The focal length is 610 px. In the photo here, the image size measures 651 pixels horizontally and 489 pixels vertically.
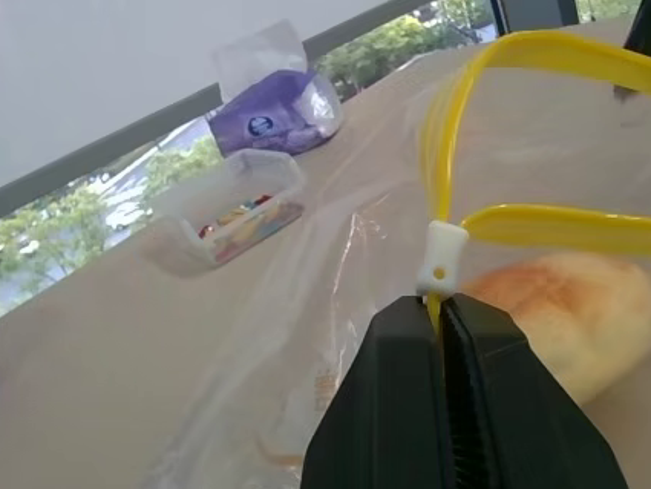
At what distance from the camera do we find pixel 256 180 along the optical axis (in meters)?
0.512

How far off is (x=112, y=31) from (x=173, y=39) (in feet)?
0.230

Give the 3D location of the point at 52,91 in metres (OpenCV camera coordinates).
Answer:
(-0.288, -0.162, 0.668)

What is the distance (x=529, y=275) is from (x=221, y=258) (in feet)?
0.941

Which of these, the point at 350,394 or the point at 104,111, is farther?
the point at 104,111

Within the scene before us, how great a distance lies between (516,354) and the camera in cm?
7.2

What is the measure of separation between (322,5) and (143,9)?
0.839 feet

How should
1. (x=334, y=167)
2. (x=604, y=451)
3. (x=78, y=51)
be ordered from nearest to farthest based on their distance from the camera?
(x=604, y=451)
(x=334, y=167)
(x=78, y=51)

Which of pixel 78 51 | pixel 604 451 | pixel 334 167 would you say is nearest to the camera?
pixel 604 451

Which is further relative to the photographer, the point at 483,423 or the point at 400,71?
the point at 400,71

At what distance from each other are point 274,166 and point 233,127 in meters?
0.121

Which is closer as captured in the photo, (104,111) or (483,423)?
(483,423)

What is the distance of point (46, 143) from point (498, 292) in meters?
0.622

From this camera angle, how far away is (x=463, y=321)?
0.267 feet

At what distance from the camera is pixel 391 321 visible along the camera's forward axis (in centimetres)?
8.4

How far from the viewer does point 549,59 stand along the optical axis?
5.66 inches

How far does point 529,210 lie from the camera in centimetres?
14.1

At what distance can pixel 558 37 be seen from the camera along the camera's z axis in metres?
0.139

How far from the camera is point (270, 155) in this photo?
501 mm

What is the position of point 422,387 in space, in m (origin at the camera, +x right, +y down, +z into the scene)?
(0.011, 0.017, 0.069)

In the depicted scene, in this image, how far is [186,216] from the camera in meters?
0.492

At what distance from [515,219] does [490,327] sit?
0.217 ft

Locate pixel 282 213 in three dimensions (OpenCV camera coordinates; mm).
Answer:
(-31, -22, 451)
